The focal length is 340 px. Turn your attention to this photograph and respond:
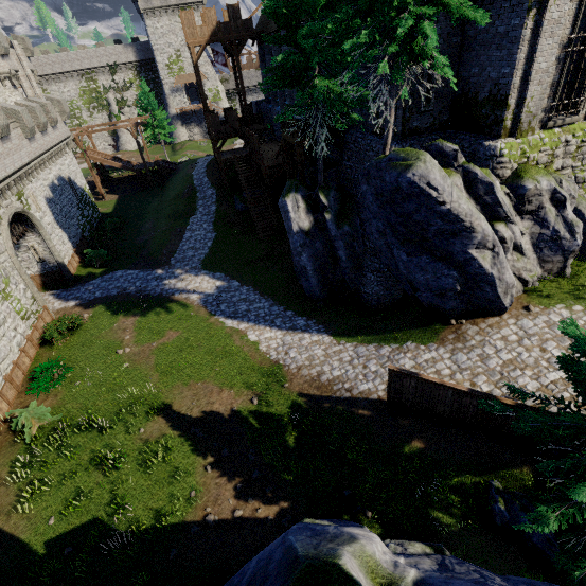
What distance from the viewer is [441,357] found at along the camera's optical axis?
1362 centimetres

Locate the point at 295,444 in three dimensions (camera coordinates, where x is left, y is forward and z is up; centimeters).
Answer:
(-6, 1324, -575)

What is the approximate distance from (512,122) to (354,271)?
31.5 ft

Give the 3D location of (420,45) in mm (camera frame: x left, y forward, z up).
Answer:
(-3574, 9322, 6992)

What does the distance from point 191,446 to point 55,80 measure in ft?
225

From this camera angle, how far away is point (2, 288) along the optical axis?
17.7 m

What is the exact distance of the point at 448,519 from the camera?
10680 mm

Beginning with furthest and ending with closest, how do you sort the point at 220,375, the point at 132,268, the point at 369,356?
the point at 132,268
the point at 220,375
the point at 369,356

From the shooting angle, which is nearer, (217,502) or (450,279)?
(217,502)

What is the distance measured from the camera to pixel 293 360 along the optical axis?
16202 millimetres

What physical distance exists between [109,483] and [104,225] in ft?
89.9

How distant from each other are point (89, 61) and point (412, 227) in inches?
2633

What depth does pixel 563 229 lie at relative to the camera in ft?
44.5

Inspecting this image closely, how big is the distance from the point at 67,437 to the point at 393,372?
13.7 metres

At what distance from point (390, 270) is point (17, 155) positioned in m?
24.7

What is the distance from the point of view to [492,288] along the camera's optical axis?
1289 cm

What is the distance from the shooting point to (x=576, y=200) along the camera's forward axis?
15.1m

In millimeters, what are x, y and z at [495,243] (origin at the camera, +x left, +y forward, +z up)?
(-7195, 12230, 1798)

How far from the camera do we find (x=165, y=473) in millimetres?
12677

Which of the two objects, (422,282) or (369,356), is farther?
(369,356)

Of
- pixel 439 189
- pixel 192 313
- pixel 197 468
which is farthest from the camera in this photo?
pixel 192 313

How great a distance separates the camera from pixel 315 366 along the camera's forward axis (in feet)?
51.0
